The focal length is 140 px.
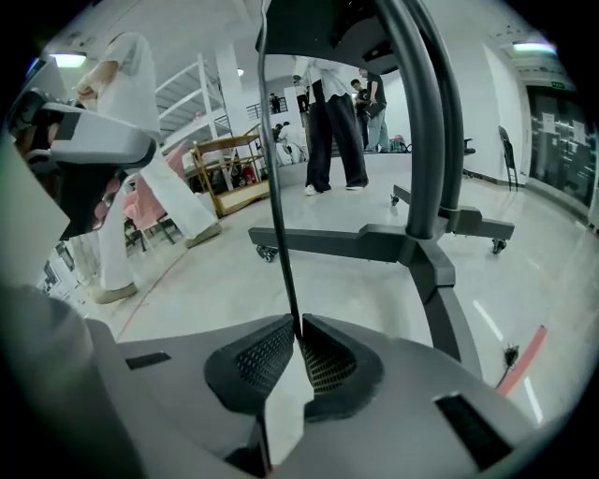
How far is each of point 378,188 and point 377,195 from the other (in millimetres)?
245

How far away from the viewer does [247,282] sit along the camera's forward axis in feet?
1.333

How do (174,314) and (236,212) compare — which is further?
(236,212)

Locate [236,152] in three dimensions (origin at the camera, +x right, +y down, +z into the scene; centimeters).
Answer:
(-85.7, -124.3, 164.3)

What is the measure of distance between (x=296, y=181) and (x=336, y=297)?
2.049 meters

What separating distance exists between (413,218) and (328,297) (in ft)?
0.765

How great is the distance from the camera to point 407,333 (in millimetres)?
189

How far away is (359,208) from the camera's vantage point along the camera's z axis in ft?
2.449

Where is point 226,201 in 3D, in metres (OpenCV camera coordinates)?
(-0.673, -0.387, 1.209)

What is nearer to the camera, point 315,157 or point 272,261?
point 272,261

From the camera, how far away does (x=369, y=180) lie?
146.9cm

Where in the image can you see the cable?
(274, 193)

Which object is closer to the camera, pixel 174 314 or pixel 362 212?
pixel 174 314

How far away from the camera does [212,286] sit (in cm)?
41.5

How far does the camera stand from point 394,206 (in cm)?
68.7

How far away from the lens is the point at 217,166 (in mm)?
1063

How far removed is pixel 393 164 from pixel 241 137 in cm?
224.7

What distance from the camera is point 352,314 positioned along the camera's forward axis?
25.5 cm
